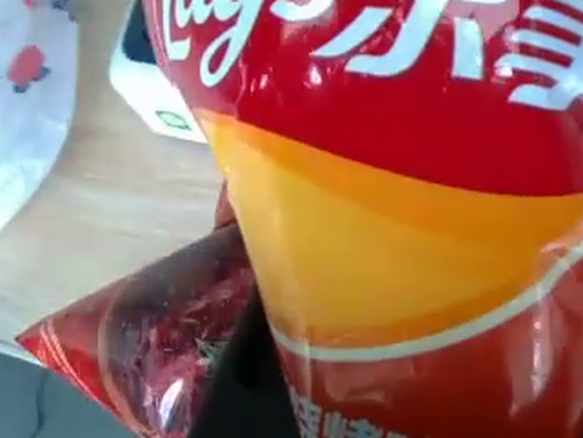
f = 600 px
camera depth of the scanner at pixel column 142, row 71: 283 mm
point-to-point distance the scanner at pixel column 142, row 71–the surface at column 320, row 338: 243 mm
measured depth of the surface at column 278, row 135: 64 mm
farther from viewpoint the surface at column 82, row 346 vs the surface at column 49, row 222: The surface at column 49, row 222
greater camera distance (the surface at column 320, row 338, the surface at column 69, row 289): The surface at column 69, row 289
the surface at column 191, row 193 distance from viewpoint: 325 mm
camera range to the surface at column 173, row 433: 106 mm
